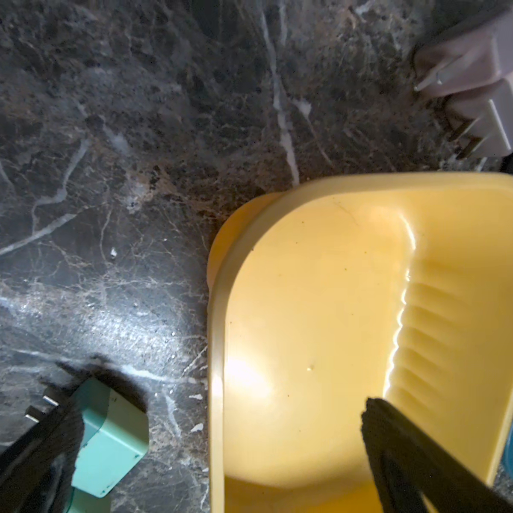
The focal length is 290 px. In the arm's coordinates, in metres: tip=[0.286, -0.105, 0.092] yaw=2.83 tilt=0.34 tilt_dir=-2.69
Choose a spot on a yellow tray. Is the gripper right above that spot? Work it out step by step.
Yellow tray: at (380, 280)
Going straight down, the gripper lands at: (211, 388)
Error right in the image: about 0.128 m
Error up in the image: about 0.009 m
Image right, in the arm's axes = (cos(yaw), sin(yaw)) = (cos(2.83), sin(2.83)) = (-0.952, 0.307)
Image up, in the arm's axes = (-sin(yaw), cos(yaw)) = (-0.307, -0.952)
Move = error right * image right + error up * image up = 0.128 * (-0.952, 0.307) + 0.009 * (-0.307, -0.952) = (-0.125, 0.031) m
New position = tip + move = (0.286, -0.105) + (-0.125, 0.031) = (0.161, -0.074) m
Length of the move = sqrt((-0.125)^2 + 0.031^2) = 0.129 m
Lined up (within 0.02 m)? 0.129 >= 0.02, so no
